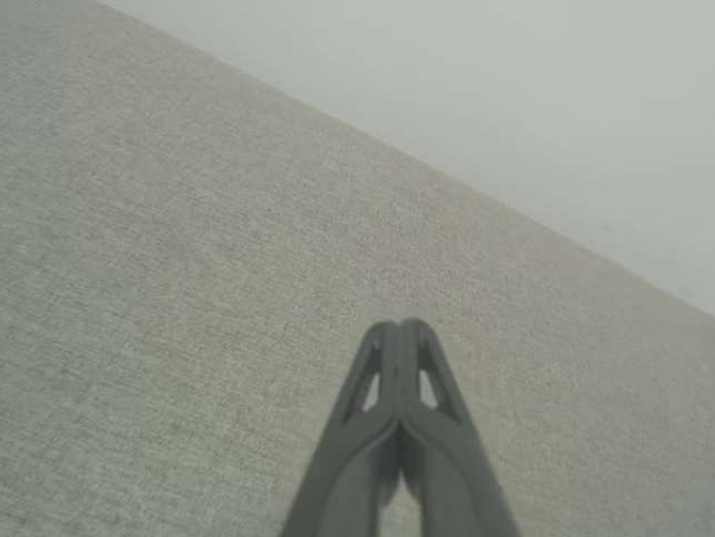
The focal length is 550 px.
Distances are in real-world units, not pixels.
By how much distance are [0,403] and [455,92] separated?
0.53m

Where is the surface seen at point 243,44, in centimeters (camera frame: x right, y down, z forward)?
(-12.0, -24.0, 61.6)

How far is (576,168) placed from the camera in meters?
0.63

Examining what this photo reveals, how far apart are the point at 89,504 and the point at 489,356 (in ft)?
0.63

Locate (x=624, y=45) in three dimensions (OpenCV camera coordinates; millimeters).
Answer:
(274, -231, 544)

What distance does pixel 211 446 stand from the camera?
0.20m

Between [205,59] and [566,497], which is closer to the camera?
[566,497]

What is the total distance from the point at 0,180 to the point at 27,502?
145mm

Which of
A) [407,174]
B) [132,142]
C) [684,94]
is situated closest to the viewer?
[132,142]

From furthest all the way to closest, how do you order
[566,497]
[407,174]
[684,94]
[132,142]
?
[684,94]
[407,174]
[132,142]
[566,497]

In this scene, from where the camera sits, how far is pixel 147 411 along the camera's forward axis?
0.20 m

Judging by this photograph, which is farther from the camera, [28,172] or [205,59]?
[205,59]

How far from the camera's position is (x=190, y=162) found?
1.022ft

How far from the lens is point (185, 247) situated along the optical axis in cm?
26.0

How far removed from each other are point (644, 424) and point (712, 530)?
6.4 cm

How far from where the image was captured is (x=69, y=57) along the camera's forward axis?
34.9 cm

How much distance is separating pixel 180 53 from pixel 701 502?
0.46m

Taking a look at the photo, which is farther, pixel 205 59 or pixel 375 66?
pixel 375 66

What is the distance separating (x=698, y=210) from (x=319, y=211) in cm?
53.6

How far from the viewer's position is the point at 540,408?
27.2 cm

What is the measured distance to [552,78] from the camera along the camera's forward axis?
576 millimetres

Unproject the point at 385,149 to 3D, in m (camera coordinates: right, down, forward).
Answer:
(0.023, -0.096, 0.448)

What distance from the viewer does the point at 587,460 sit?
0.26 meters
